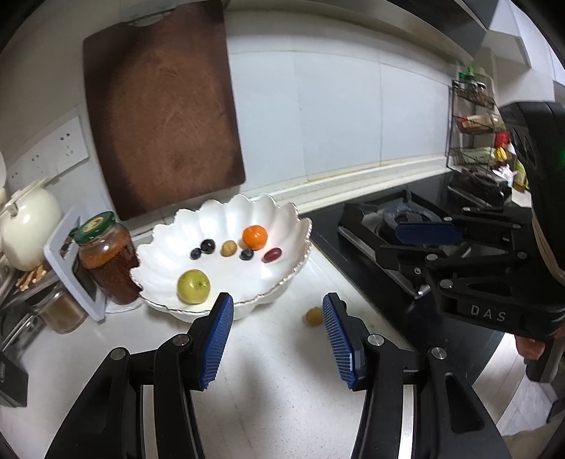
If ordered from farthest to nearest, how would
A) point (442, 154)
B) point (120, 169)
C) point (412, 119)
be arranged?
point (442, 154) > point (412, 119) > point (120, 169)

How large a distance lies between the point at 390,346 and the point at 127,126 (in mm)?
435

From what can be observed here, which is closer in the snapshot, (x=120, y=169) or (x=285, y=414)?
(x=285, y=414)

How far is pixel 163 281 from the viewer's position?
12.32 inches

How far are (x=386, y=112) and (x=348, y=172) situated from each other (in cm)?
21.9

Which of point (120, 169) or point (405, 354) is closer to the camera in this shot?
point (405, 354)

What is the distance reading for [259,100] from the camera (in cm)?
38.9

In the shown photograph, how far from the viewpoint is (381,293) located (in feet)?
0.934

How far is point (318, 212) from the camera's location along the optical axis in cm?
48.2

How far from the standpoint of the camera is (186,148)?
1.153ft

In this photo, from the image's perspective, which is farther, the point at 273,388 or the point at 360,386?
the point at 273,388

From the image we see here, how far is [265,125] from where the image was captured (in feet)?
1.384

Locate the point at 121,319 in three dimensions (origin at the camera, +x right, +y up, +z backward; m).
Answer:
(-0.266, -0.146, -0.277)

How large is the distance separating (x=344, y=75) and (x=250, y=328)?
55.1cm

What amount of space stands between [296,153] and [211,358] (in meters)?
0.467

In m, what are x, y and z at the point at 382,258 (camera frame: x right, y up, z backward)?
(0.073, -0.020, -0.151)

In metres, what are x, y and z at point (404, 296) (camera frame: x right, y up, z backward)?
(0.174, -0.093, -0.272)

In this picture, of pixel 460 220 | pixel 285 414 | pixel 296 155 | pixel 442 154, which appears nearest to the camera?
pixel 460 220

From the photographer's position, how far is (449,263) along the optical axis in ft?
0.322

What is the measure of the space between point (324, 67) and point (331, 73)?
0.075ft

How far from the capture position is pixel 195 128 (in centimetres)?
34.1

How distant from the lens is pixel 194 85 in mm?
302

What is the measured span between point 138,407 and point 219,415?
182 mm
